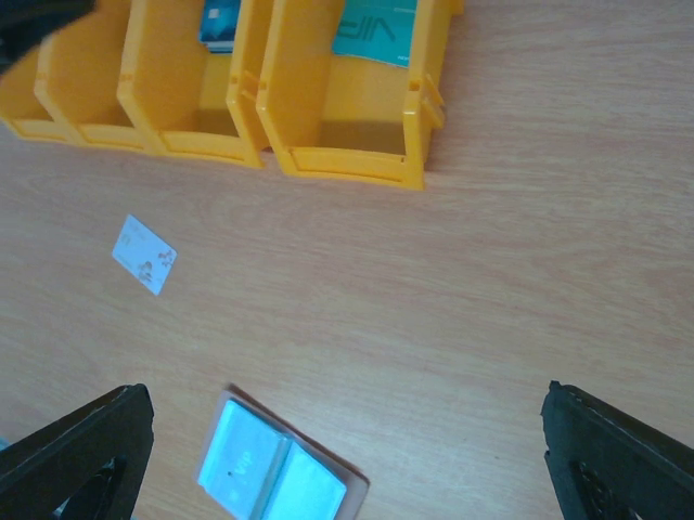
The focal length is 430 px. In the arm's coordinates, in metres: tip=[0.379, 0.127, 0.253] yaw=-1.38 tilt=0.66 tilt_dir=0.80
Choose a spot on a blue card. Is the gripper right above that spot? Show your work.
Blue card: at (141, 251)
Going straight down, the gripper lands at: (479, 325)
Offset right in the image ≈ -0.349 m
Offset up in the image ≈ 0.065 m
Image right, in the arm's axes = (cos(yaw), sin(yaw)) = (cos(-1.38), sin(-1.38)) = (0.190, -0.982)
Image up, in the arm's axes = (-sin(yaw), cos(yaw)) = (0.982, 0.190)
Move = offset right × image right + offset up × image up = -0.349 × (0.190, -0.982) + 0.065 × (0.982, 0.190) = (-0.002, 0.355) m
Target = tip + move = (0.379, 0.127) + (-0.002, 0.355) = (0.377, 0.482) m
Length of the move = √((-0.002)² + 0.355²) = 0.355 m
Lined up (within 0.02 m)? 0.355 ≥ 0.02, so no
